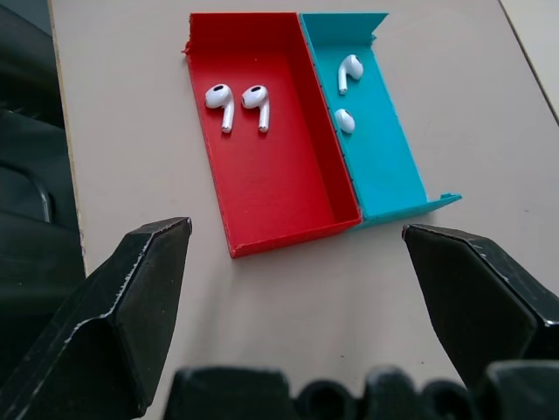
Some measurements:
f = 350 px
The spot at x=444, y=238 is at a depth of 3.2 in.
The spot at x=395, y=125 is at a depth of 10.2 in.
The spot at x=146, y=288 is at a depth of 2.6 in.
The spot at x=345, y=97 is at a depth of 10.0 in.
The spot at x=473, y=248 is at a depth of 2.8 in.
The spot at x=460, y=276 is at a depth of 3.0 in.
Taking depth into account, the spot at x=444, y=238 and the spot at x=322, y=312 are 5.2 in apart.
